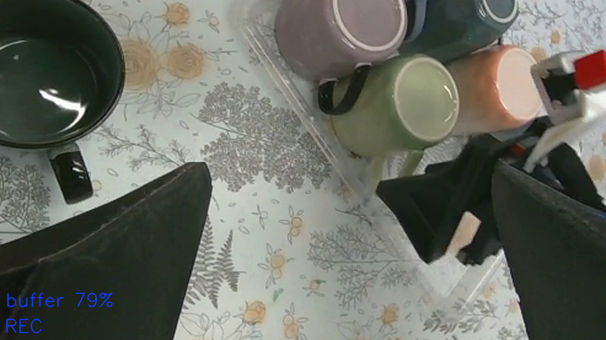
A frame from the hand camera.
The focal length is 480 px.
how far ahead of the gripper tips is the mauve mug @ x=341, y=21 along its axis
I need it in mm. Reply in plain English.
Along the tool axis, the mauve mug @ x=341, y=21 sits beyond the tool tip by 210 mm.
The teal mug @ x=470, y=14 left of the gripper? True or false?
false
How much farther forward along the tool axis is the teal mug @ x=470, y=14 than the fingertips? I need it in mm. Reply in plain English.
Along the gripper's pointing direction, the teal mug @ x=470, y=14 lies ahead of the fingertips by 262 mm.
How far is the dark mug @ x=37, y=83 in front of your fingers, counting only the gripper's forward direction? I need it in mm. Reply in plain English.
In the pointing direction, the distance still to close between the jaws and the dark mug @ x=37, y=83 is 143 mm.
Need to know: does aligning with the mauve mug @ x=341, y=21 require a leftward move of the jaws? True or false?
true
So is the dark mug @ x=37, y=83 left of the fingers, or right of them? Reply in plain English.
The dark mug @ x=37, y=83 lies to the gripper's left.
